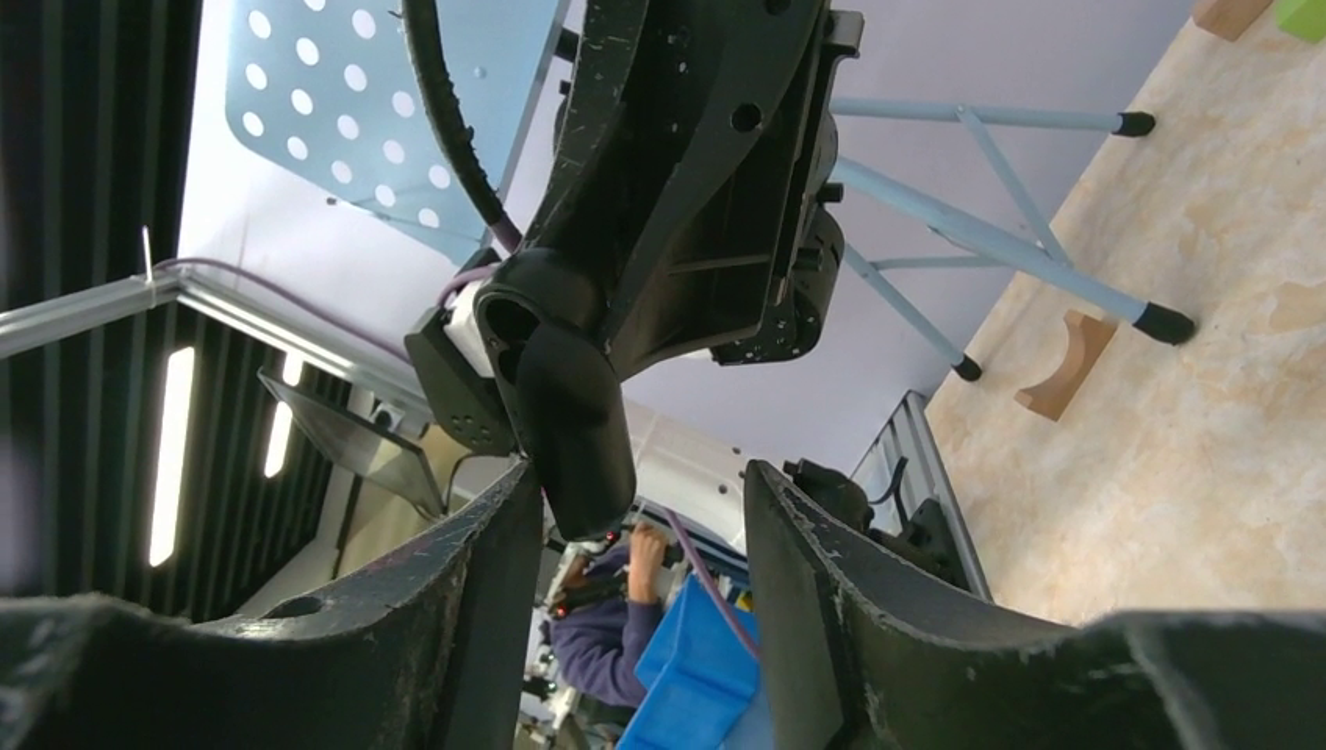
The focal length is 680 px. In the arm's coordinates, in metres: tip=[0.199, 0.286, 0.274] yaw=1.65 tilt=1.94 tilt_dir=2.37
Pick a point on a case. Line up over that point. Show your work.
Case: pixel (566, 403)
Going straight down, the gripper lands: below the image
Offset right in the image: about 0.006 m
Offset up in the image: about -0.015 m, ignoring height (the point only appears above the landing spot because of the viewpoint)
Image right, in the arm's axes = (cos(yaw), sin(yaw)) = (cos(1.65), sin(1.65)) = (-0.079, 0.997)
Image up, in the arm's axes = (-sin(yaw), cos(yaw)) = (-0.997, -0.079)
Move = offset right * image right + offset up * image up = 0.006 * (-0.079, 0.997) + (-0.015) * (-0.997, -0.079) = (0.014, 0.007) m
Goal = tip + move = (0.199, 0.286) + (0.014, 0.007) = (0.213, 0.293) m
Length of the move = sqrt(0.014^2 + 0.007^2) = 0.016 m
Lined up before the move (within 0.02 m)? 0.016 < 0.02, so yes
